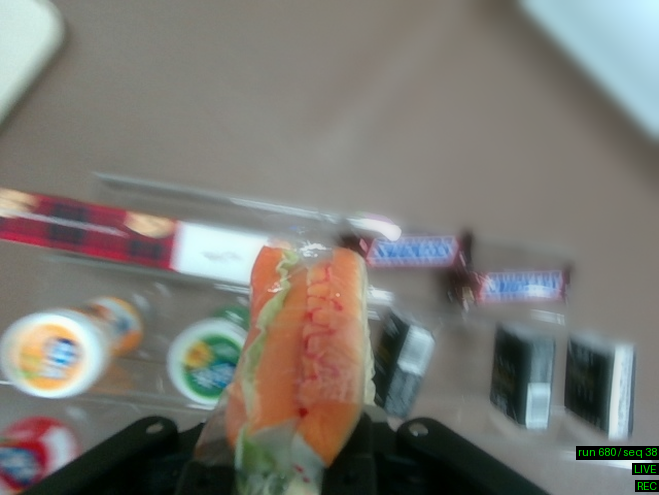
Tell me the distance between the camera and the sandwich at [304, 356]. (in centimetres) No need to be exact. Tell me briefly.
Around 11 cm.
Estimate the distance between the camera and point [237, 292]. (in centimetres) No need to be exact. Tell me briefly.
That's 42 cm.
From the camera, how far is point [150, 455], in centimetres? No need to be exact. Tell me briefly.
Around 10 cm.
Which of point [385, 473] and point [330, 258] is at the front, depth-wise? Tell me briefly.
Point [385, 473] is the nearer one.
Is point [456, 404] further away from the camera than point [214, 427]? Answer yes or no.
yes
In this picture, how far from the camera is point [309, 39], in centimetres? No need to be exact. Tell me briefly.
The camera is 44 cm from point [309, 39].
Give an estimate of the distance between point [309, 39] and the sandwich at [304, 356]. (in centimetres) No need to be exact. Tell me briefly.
I get 42 cm.
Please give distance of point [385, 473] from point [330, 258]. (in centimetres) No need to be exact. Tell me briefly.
I'd say 7 cm.
